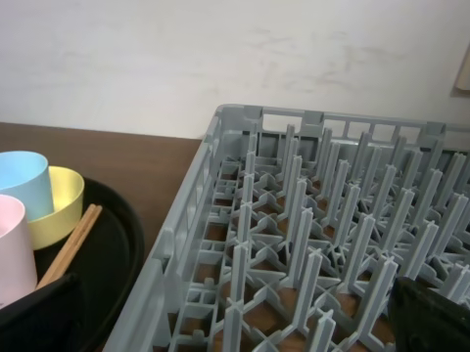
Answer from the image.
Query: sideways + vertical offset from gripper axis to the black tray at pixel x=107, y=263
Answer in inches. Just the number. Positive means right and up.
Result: (-5.3, -5.9)
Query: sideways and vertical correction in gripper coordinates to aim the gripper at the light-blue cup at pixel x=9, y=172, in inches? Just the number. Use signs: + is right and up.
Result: (-9.7, -2.7)
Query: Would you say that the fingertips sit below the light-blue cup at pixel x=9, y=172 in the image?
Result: yes
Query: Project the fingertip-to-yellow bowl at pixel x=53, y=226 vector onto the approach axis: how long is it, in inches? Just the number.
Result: 8.2
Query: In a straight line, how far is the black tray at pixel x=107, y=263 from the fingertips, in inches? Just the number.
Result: 10.8
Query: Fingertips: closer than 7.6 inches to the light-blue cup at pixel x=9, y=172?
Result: no
